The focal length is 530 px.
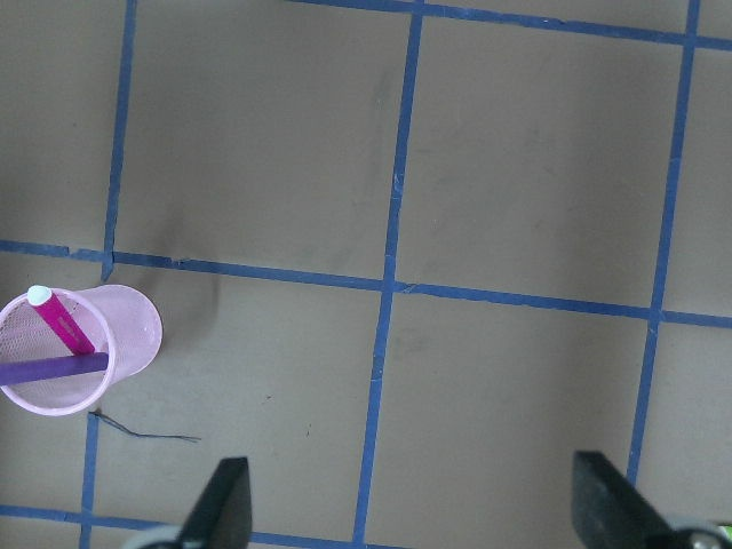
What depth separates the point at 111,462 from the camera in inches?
18.74

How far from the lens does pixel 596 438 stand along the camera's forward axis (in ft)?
1.560

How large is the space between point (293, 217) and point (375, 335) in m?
0.126

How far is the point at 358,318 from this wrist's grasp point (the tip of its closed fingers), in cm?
31.0

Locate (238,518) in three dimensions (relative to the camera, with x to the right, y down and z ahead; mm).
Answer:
(-32, 61, 133)

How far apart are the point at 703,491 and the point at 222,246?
1.592 ft

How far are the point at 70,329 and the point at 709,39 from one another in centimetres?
57.1

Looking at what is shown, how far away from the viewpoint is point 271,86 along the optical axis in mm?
458

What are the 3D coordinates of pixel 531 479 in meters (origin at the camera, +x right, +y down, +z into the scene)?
(0.146, 0.184, 0.478)

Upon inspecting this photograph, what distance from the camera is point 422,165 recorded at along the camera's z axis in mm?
462

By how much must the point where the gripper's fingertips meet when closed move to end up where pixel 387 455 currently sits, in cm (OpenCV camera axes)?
(0.5, 10.4, 31.6)

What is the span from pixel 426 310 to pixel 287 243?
13.5 centimetres

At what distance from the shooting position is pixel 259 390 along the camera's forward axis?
0.473 meters

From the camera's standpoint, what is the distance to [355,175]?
1.518 feet

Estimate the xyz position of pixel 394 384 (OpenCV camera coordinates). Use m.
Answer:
(0.023, 0.098, 0.472)

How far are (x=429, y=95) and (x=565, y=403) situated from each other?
29.6 cm

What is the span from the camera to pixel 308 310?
46.9 centimetres

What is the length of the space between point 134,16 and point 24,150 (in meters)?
0.150

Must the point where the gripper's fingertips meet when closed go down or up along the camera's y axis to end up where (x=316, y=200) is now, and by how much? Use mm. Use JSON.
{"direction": "up", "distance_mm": 122}

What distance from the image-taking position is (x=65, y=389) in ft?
1.302

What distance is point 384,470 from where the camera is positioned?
0.477 meters

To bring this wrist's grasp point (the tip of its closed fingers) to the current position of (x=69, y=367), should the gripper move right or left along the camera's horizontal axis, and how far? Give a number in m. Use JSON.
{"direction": "left", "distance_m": 0.227}
